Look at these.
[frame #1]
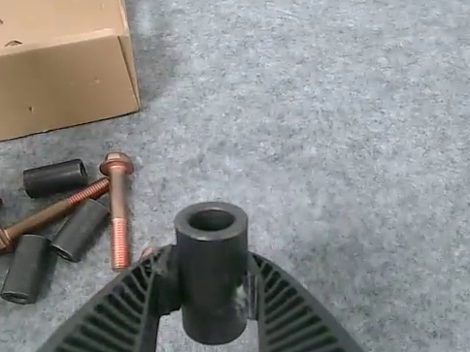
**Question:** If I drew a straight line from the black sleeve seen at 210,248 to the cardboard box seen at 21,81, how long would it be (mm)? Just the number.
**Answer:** 212

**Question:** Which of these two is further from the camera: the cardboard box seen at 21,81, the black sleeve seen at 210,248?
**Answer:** cardboard box

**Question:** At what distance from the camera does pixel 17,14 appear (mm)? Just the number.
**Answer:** 379

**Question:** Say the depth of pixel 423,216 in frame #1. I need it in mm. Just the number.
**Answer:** 267

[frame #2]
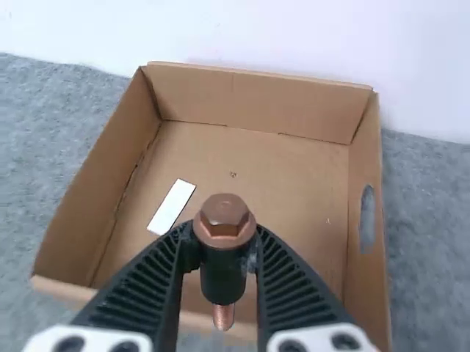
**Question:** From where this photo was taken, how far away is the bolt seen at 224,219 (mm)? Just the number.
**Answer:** 113

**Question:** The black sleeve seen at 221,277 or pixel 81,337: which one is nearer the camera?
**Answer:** pixel 81,337

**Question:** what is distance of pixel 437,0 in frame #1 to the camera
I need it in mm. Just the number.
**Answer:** 391

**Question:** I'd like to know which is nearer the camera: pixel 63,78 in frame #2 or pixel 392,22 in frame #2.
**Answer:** pixel 392,22 in frame #2

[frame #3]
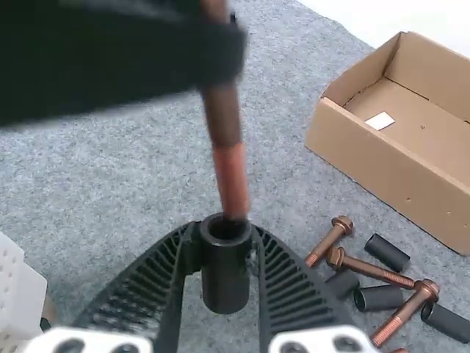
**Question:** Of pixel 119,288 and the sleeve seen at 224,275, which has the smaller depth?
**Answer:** pixel 119,288

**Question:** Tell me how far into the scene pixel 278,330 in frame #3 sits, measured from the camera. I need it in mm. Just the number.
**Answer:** 82

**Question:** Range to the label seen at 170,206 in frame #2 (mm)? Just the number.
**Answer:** 278

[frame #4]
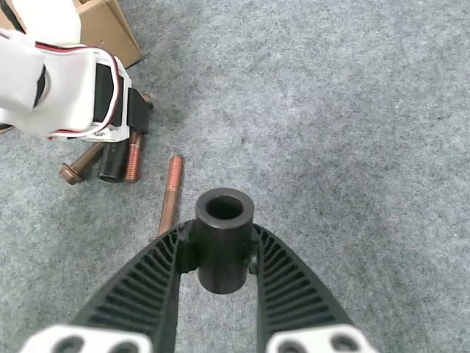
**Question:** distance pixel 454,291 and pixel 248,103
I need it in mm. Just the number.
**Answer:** 196

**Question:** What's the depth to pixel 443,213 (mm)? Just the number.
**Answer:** 223

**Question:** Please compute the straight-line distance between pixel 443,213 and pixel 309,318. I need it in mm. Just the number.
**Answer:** 184

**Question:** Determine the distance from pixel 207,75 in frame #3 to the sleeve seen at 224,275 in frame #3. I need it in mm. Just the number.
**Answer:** 74

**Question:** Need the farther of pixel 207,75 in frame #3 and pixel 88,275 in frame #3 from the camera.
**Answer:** pixel 88,275 in frame #3

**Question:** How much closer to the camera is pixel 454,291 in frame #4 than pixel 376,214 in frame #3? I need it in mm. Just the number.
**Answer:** 121

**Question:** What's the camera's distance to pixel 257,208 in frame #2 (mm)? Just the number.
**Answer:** 279

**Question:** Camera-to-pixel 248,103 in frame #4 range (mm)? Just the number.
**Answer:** 276

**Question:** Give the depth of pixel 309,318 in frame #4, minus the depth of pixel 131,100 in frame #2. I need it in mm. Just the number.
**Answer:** -199

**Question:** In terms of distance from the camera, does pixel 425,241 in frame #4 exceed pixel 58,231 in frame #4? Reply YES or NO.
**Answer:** NO.

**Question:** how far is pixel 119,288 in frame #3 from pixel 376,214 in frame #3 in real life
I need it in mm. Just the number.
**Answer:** 288

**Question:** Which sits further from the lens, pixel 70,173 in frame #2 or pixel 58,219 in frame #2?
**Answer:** pixel 70,173 in frame #2

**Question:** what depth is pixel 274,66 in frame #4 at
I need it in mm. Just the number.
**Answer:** 284

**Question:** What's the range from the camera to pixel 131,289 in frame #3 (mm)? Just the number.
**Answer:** 92

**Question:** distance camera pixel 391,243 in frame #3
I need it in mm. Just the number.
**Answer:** 292

